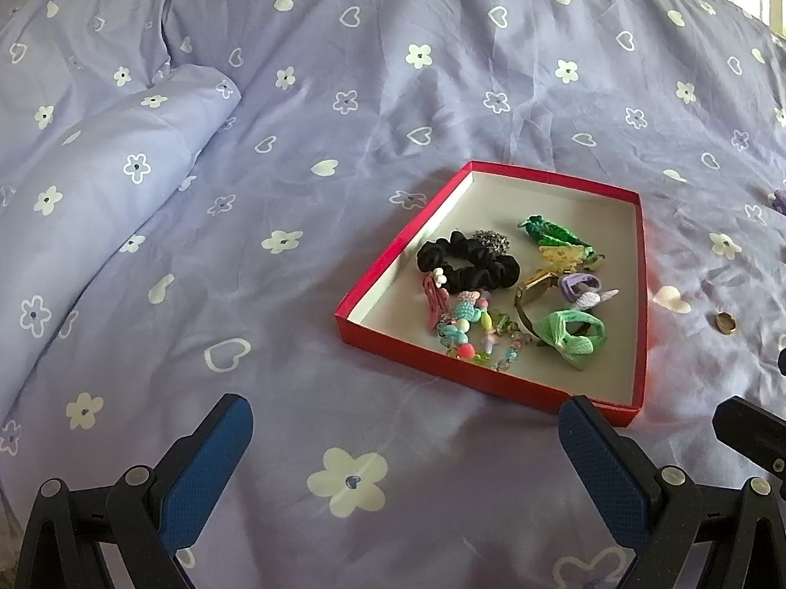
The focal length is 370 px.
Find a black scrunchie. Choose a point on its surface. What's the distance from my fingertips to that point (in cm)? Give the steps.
Where the fingertips would meet: at (405, 389), depth ≈ 13.1 cm
Black scrunchie: at (489, 274), depth ≈ 28.6 cm
Ahead = object depth − fingertip depth = 28.6 − 13.1 = 15.5 cm
Right of the fingertips ≈ 6.7 cm
Down from the fingertips ≈ -5.0 cm
Distance = √(ahead² + right² + down²) = √(15.5² + 6.7² + (-5.0)²) = 17.6 cm
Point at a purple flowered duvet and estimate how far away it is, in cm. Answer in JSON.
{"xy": [190, 140], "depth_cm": 46.8}
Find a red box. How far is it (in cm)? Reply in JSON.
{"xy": [493, 178], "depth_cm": 42.4}
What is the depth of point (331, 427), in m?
0.20
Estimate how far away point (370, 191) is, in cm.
41.4
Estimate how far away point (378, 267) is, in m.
0.29
